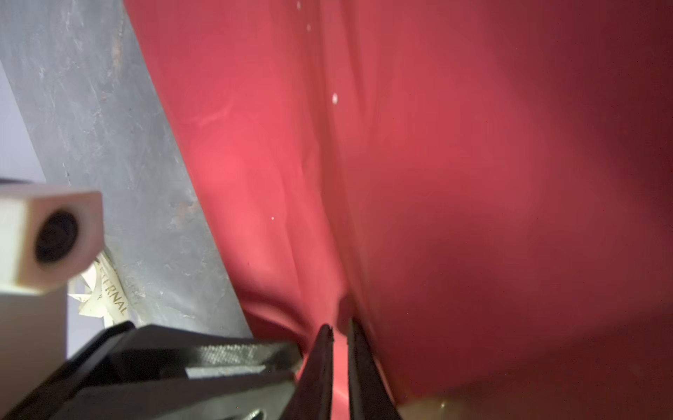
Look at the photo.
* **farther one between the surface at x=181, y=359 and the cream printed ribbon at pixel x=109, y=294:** the cream printed ribbon at pixel x=109, y=294
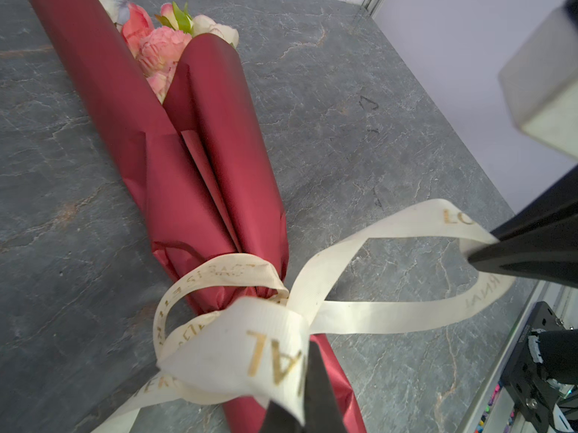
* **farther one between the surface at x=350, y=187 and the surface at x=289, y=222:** the surface at x=350, y=187
